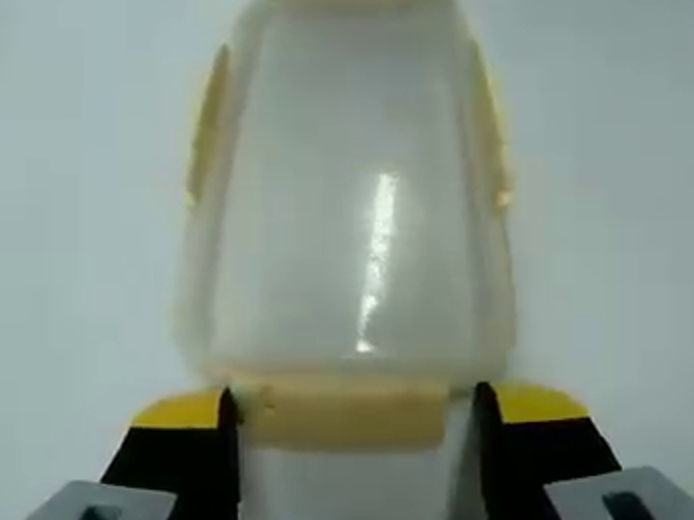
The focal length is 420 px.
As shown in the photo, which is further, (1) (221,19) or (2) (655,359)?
(1) (221,19)

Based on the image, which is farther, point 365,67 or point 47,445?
point 365,67

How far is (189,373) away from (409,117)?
0.13m

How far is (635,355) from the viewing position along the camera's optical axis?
0.13m

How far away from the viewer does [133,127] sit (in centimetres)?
16.8

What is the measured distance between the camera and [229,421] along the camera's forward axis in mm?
98

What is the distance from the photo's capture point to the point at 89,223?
154 millimetres

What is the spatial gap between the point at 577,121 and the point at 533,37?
5.4 centimetres

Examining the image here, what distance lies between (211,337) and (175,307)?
0.02 m

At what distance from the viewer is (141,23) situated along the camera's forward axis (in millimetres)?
193

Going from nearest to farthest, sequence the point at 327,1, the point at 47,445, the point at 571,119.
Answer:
the point at 47,445 → the point at 571,119 → the point at 327,1

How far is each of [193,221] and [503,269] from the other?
0.371 ft

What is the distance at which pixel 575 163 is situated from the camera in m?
0.15

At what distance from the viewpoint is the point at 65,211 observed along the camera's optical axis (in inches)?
6.18

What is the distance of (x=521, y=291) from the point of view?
0.14 metres

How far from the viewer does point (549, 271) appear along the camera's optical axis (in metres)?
0.14

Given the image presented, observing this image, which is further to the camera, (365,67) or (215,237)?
(365,67)

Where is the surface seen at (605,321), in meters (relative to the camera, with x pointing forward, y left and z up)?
(0.134, -0.093, -0.026)

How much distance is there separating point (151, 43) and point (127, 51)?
1.5 centimetres

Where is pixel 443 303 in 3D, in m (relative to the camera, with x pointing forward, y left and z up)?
(0.138, -0.031, -0.015)

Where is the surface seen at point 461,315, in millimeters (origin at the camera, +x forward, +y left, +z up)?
(136, -37, -19)

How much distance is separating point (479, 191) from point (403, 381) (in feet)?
0.24

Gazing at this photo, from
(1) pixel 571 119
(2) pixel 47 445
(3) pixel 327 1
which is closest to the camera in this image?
(2) pixel 47 445
